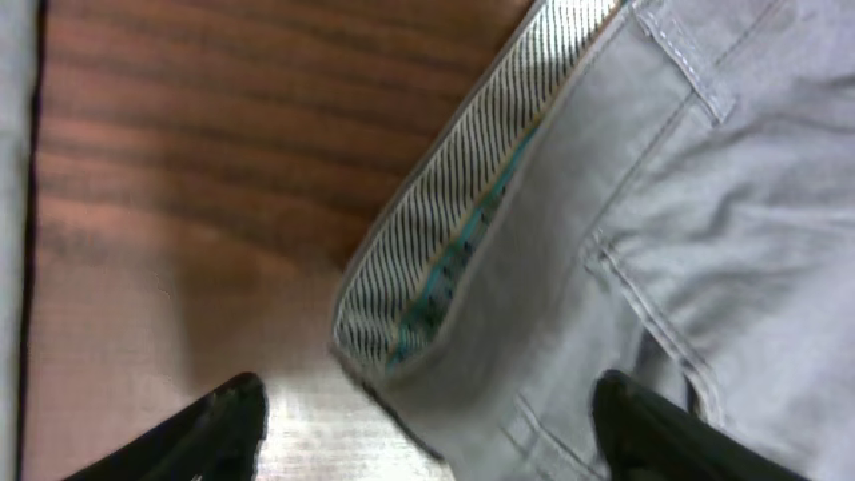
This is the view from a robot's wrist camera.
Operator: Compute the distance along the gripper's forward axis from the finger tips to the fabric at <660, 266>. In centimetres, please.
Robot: Approx. 5.6 centimetres.
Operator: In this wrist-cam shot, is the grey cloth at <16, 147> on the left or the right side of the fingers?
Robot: Left.
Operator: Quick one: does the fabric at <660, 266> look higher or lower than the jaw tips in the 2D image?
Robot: Higher.
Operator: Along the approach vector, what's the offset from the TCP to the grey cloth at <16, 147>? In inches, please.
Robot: Approx. 1.2 inches.
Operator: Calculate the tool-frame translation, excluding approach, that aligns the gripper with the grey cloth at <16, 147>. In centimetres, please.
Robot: Left: 9.7 centimetres, up: 4.7 centimetres.
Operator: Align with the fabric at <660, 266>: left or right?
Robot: Right.
